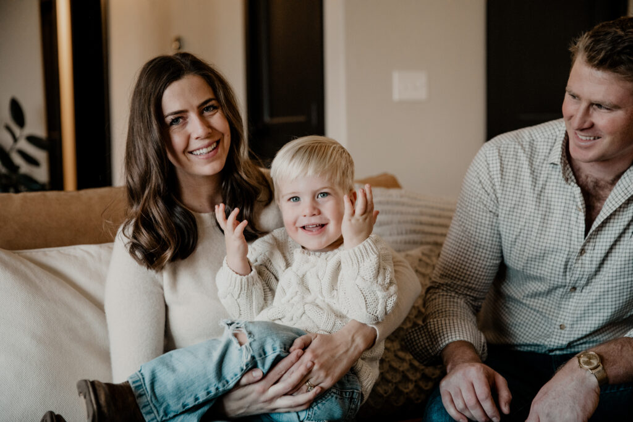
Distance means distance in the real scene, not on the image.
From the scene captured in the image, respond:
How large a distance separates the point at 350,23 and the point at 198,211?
5.25ft

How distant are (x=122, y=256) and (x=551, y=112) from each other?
2.52 m

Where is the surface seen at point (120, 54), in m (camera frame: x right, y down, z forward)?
(-1.24, -0.99, 3.79)

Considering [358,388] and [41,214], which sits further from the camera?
[41,214]

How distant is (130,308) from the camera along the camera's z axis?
1.46 meters

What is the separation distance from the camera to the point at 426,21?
117 inches

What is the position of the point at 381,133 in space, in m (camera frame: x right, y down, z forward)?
(0.32, -0.39, 2.97)

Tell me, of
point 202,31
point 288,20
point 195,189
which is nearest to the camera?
point 195,189

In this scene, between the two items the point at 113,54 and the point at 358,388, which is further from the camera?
the point at 113,54

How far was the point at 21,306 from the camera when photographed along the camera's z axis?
144 cm

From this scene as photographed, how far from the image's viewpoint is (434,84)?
119 inches

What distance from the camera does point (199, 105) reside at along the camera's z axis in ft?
4.99

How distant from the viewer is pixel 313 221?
137cm

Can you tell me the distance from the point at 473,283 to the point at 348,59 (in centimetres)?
158

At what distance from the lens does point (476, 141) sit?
10.4 feet

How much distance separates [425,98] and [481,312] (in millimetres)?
1505

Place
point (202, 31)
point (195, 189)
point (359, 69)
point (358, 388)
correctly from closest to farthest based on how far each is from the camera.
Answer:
point (358, 388) → point (195, 189) → point (359, 69) → point (202, 31)

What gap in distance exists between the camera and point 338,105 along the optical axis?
297 cm

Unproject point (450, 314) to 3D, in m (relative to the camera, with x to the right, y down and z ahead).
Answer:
(0.35, 0.27, 1.56)

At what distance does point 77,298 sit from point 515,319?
1165mm

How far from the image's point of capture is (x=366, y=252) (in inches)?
50.9

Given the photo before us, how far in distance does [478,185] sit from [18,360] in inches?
47.8

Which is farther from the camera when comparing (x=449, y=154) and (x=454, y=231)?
(x=449, y=154)
